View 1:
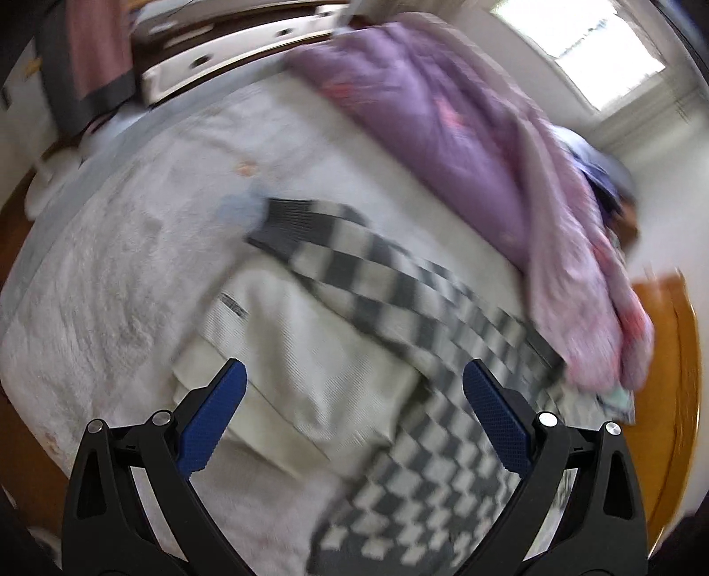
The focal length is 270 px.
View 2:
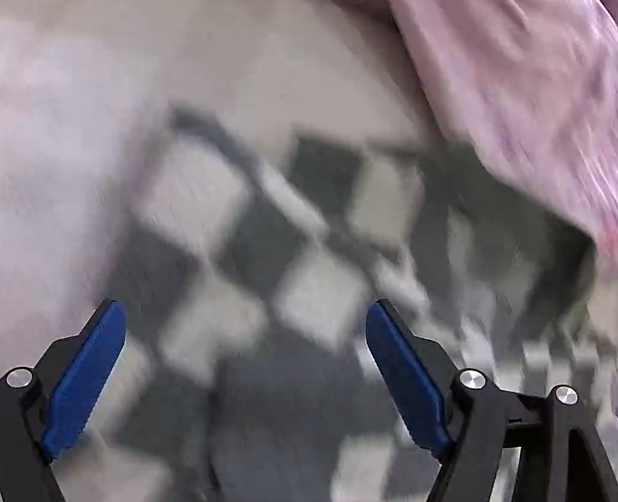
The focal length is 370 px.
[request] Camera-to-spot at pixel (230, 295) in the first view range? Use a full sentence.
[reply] The depth of the spot at pixel (230, 295) in the first view is 12.7 inches.
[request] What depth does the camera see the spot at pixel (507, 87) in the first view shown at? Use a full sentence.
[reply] Along the camera's viewing axis, the spot at pixel (507, 87) in the first view shown is 27.4 inches out.
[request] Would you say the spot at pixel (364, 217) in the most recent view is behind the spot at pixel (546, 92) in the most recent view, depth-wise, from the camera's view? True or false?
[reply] False
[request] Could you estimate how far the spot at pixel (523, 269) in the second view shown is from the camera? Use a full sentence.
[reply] From where the picture was taken, the spot at pixel (523, 269) in the second view shown is about 12.3 inches away.
